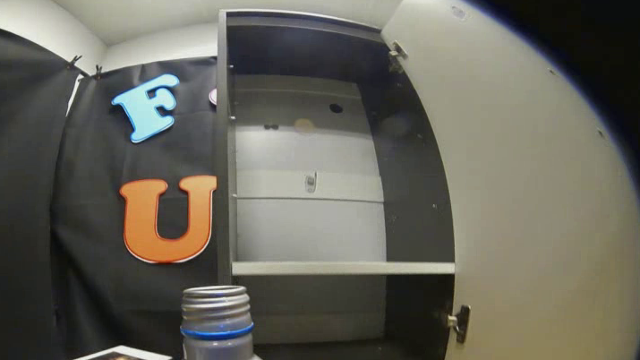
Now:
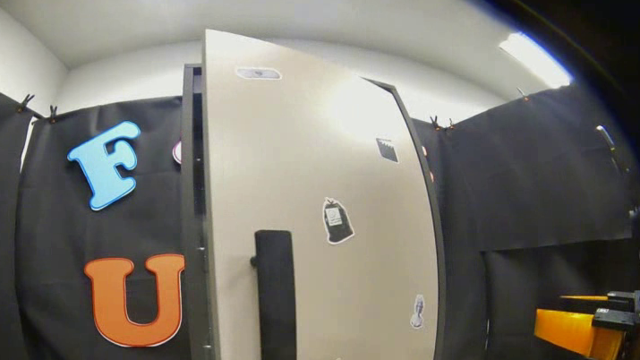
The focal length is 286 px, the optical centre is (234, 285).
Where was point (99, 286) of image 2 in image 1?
[133, 204]
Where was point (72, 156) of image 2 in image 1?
[116, 101]
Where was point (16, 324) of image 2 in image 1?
[45, 242]
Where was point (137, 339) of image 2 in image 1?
[164, 255]
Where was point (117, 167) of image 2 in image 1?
[157, 108]
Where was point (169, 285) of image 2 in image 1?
[201, 203]
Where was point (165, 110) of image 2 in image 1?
[201, 67]
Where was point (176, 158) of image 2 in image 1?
[212, 100]
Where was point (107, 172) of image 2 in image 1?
[148, 112]
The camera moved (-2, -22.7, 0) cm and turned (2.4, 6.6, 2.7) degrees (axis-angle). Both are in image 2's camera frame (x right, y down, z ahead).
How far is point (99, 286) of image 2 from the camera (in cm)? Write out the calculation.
Same point in image 1: (133, 204)
Lens distortion: too large to triangulate
Depth by eye: about 76.6 cm
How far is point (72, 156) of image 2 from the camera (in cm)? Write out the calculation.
Same point in image 1: (116, 101)
Lens distortion: too large to triangulate
Depth by eye: about 76.5 cm
